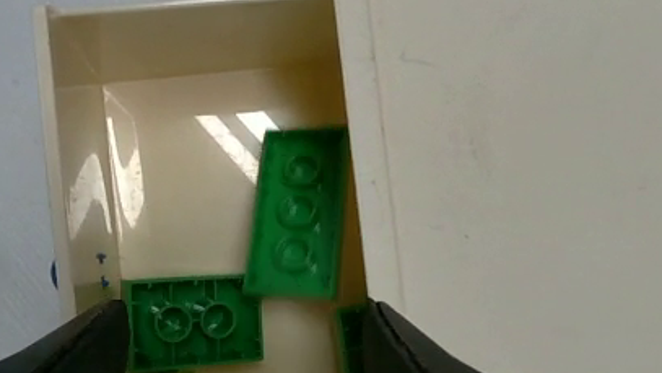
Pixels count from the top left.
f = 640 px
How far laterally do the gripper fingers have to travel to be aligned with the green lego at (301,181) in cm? right 1.6 cm
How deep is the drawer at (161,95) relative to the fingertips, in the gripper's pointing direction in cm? 11.7 cm
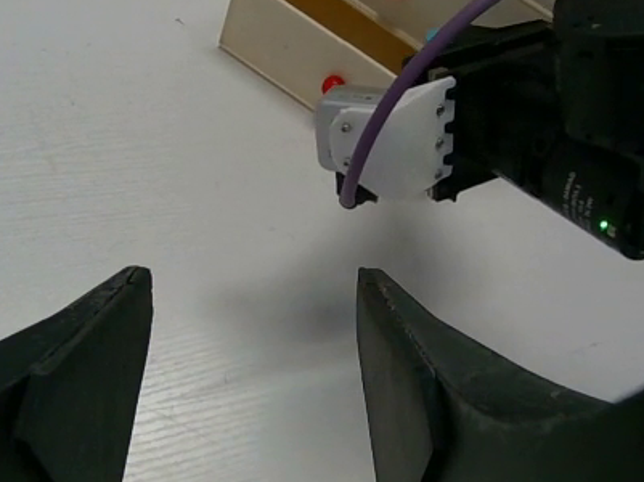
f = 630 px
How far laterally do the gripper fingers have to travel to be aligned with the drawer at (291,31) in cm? right 1.7 cm
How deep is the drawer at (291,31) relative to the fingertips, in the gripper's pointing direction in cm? 35.2 cm
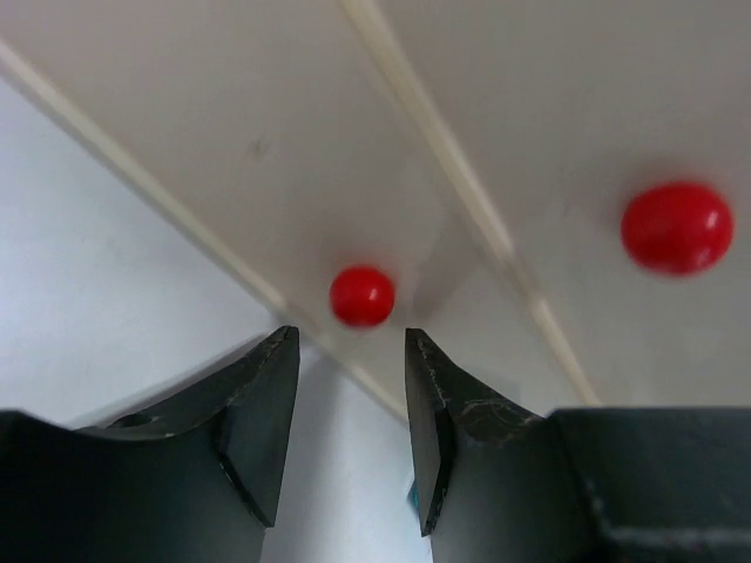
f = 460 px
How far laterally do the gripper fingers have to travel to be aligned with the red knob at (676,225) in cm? right 7.1 cm
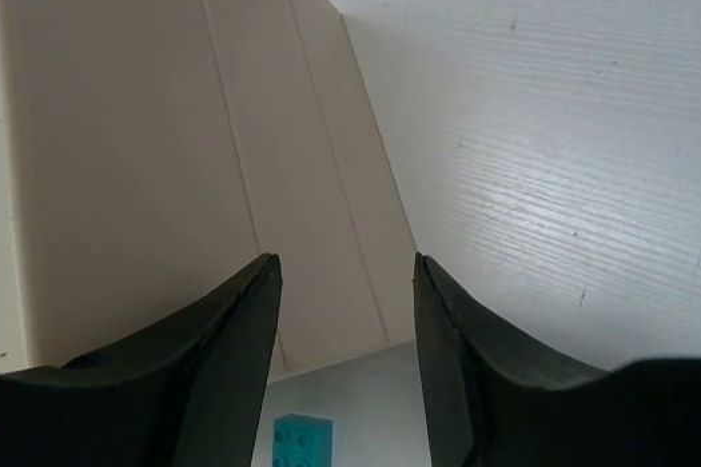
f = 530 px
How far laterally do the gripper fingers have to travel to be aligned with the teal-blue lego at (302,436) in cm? left 3.4 cm
